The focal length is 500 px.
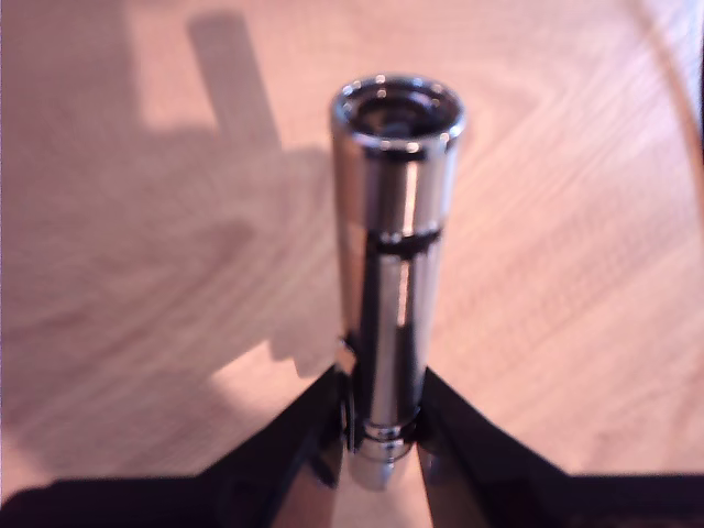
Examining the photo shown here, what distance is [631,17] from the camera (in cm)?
20.9

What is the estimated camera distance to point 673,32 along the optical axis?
0.219 meters

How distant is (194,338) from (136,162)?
57 millimetres

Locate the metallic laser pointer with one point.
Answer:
(396, 220)

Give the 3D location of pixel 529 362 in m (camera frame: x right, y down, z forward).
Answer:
(0.072, 0.039, 0.218)

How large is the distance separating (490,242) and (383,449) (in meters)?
0.114

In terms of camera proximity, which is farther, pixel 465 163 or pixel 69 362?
pixel 465 163

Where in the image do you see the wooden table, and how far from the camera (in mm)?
(572, 276), 220 mm

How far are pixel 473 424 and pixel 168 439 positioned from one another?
11.1cm

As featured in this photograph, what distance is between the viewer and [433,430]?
0.101 metres

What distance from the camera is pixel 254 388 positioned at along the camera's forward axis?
0.172 metres

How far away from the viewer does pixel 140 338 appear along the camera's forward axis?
6.09 inches

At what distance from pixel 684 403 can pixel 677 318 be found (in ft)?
0.164

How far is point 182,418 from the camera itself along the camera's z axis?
16.4cm

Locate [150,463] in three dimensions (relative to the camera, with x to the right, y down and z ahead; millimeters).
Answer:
(-69, 62, 162)

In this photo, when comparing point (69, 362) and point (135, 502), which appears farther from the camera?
point (69, 362)

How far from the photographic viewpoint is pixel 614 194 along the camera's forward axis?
0.724ft

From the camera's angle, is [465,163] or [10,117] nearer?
[10,117]

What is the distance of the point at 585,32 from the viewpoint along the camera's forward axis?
0.202m
